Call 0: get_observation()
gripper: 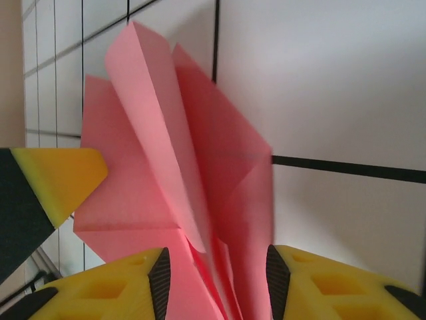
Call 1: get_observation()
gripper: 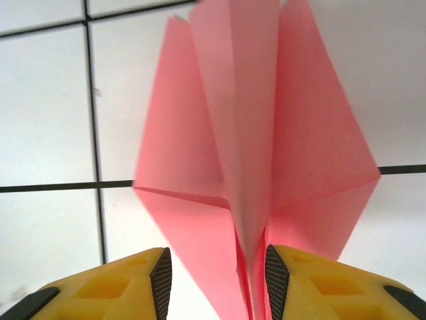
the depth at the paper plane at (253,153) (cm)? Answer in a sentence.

That's 13.3cm.

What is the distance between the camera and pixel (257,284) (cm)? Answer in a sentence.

It's roughly 12.6cm from the lens.

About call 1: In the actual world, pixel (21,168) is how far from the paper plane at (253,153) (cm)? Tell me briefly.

Estimated: 15.1cm.

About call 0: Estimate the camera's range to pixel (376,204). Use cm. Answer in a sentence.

It's 9.2cm away.

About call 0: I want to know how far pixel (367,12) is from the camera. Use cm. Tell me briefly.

Maybe 9.1cm.

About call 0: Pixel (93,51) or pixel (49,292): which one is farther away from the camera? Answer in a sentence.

I think pixel (93,51).

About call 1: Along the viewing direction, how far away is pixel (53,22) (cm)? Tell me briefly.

16.2cm or so.

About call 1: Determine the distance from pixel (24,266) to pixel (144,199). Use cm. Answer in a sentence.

My estimate is 9.8cm.

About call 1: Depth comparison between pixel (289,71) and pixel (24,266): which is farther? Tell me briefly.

Pixel (24,266), by depth.

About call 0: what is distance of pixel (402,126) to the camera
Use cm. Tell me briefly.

Approximately 8.5cm.

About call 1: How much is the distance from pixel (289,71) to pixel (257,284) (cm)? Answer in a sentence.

The distance is about 10.8cm.

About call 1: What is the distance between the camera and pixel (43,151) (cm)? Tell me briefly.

Maybe 16.7cm.

